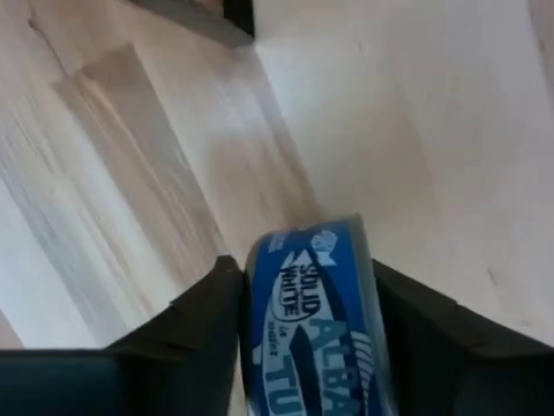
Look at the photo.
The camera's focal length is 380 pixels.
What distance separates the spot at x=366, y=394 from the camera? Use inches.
~2.9 in
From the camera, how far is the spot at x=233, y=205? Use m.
~0.155 m
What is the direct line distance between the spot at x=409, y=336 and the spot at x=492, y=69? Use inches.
~4.0 in
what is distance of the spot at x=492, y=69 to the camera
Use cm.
~13.0 cm
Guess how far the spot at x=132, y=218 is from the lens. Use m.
~0.163 m
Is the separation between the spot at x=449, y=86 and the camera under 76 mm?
No
